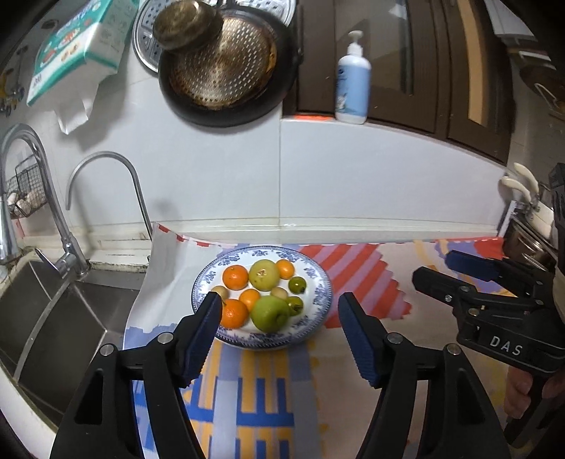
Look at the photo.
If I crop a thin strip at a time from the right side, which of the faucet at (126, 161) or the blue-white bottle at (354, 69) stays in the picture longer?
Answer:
the faucet
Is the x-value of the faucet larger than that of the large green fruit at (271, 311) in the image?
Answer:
no
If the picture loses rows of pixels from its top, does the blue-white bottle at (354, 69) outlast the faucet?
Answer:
no
